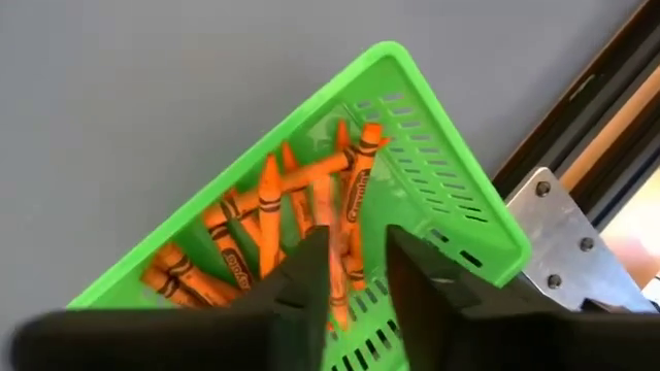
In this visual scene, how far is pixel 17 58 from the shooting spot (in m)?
0.13

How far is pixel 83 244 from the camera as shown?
155mm

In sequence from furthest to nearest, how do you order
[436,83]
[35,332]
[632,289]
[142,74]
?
1. [632,289]
2. [436,83]
3. [142,74]
4. [35,332]

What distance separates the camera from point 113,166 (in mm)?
151

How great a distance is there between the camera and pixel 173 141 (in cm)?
15.4

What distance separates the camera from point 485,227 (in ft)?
0.49

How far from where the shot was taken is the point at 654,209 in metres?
0.22

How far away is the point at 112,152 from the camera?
149 mm

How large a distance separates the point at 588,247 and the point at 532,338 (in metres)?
0.21

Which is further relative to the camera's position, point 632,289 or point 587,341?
point 632,289

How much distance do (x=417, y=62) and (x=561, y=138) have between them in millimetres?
94

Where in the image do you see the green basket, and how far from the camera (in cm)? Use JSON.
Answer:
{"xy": [438, 176], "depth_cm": 14.8}

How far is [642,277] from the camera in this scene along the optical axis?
9.34 inches

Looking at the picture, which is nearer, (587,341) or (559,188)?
(587,341)

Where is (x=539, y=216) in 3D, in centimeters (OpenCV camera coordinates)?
(11.9, 1.9, 18.7)

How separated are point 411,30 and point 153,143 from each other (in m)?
0.14

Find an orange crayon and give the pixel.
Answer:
(335, 277)

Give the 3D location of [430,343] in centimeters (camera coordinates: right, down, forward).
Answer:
(2.3, 3.6, 7.5)

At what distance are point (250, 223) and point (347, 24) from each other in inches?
4.15
